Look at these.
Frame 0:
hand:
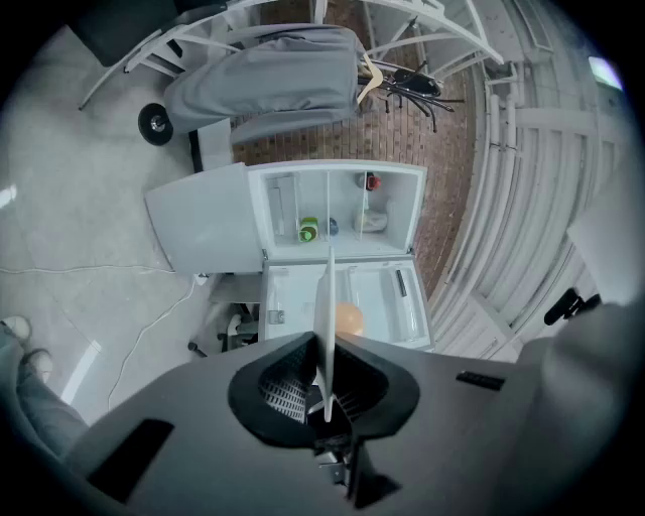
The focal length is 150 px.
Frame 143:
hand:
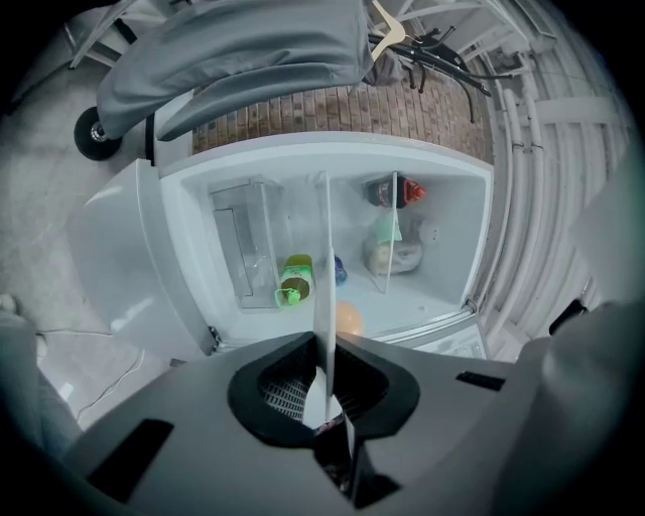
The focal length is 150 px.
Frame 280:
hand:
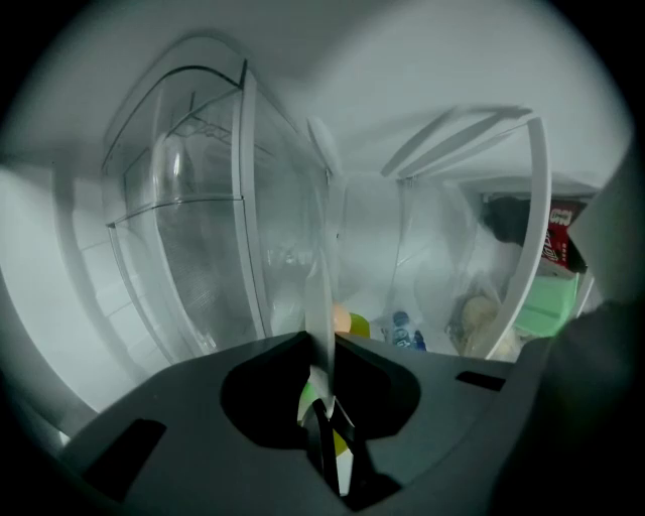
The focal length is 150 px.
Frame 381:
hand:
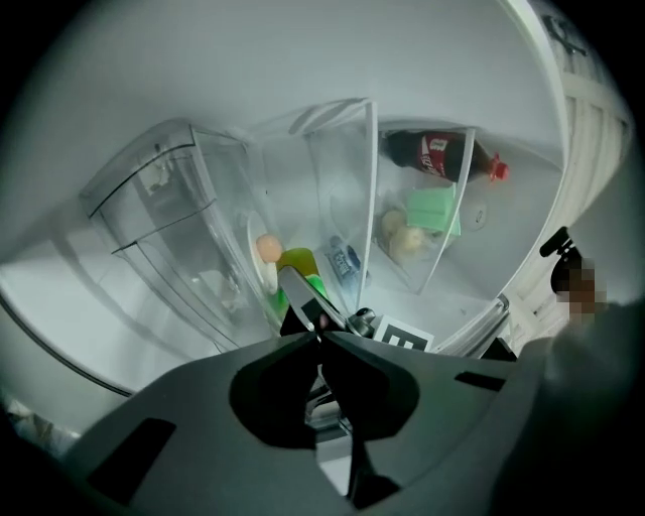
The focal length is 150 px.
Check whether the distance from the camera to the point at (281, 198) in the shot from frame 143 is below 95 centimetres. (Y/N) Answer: Y.
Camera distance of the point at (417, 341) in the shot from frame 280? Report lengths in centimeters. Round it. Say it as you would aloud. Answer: Twenty-six centimetres.
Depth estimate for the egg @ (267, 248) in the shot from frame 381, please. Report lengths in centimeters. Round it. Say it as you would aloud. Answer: Twenty-four centimetres.
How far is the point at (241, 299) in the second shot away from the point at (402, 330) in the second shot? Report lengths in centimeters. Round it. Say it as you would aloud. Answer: Forty-eight centimetres.
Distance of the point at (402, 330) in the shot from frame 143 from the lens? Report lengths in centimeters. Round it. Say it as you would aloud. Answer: Thirty-six centimetres.
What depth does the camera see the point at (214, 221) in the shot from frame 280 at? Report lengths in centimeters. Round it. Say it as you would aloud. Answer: Six centimetres.
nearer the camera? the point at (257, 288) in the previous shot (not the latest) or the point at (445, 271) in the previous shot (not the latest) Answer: The point at (257, 288) in the previous shot (not the latest).
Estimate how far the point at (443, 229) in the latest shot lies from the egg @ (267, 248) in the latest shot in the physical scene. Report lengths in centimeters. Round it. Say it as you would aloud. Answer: Thirty-five centimetres.
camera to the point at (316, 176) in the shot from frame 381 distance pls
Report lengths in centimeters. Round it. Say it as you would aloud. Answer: Forty centimetres.
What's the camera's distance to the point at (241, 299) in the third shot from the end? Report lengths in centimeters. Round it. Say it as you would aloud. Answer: Forty-four centimetres.
